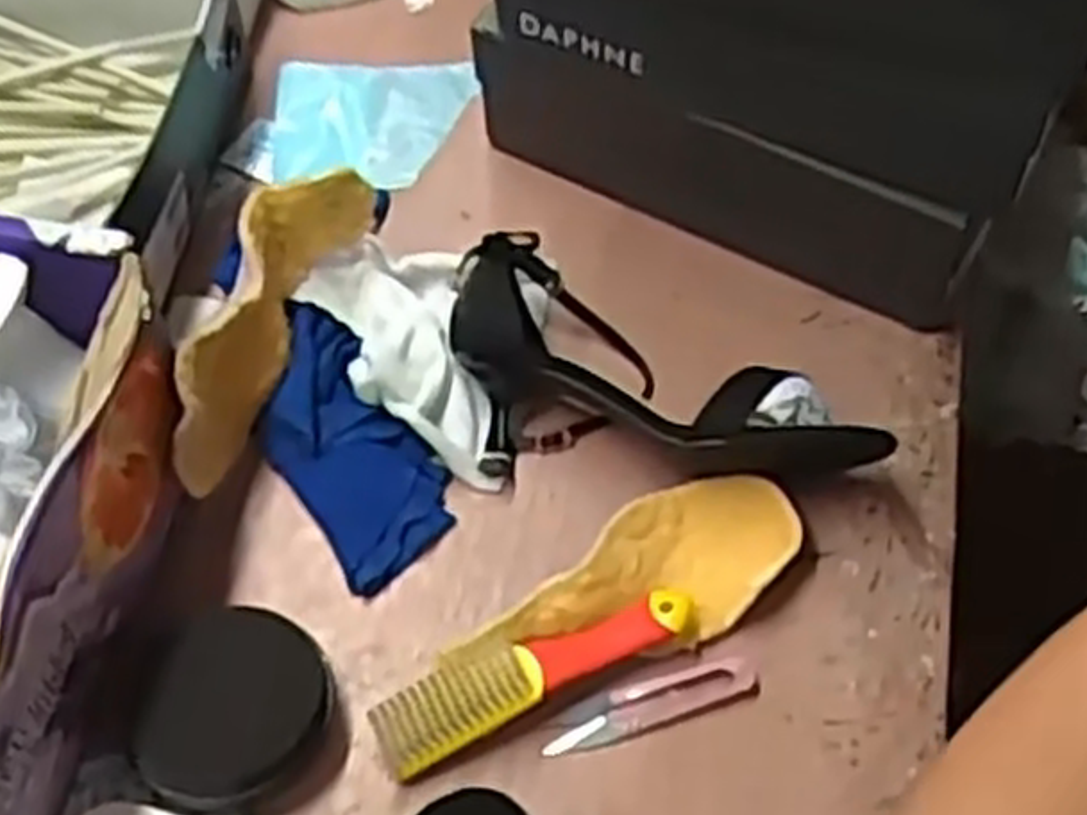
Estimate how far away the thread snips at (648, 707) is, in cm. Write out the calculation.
Edge pixels: (540, 751), (756, 673)
Actual span across the view ≈ 11.0 cm
Span in pixels = √((756 - 540)² + (751 - 673)²) = 230 px
Focal length ≈ 1370 px
Distance from the camera = focal length · actual span / span in pixels = 1370 · 11.0 / 230 = 65.5 cm
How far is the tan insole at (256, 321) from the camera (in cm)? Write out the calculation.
Edge pixels: (354, 171), (174, 468)
Actual span across the view ≈ 17.7 cm
Span in pixels = √((354 - 174)² + (468 - 171)²) = 347 px
Distance from the camera = focal length · actual span / span in pixels = 1370 · 17.7 / 347 = 69.9 cm
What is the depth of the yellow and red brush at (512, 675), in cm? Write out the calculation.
Edge pixels: (380, 754), (682, 592)
Actual span across the view ≈ 16.0 cm
Span in pixels = √((682 - 380)² + (754 - 592)²) = 343 px
Distance from the camera = focal length · actual span / span in pixels = 1370 · 16.0 / 343 = 63.9 cm
